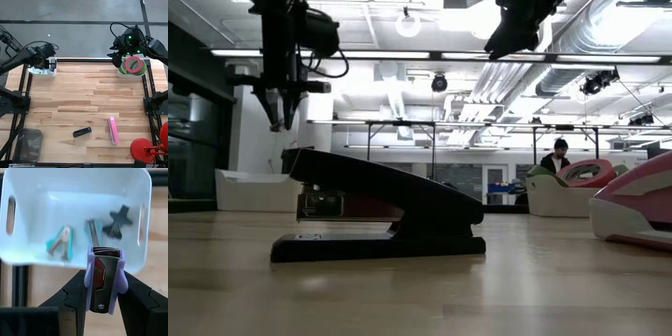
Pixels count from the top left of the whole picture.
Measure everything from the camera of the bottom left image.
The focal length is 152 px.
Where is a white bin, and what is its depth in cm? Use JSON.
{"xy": [25, 196], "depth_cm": 25.1}
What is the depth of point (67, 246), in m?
0.268
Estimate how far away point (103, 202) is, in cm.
27.8
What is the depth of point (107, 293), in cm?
9.3
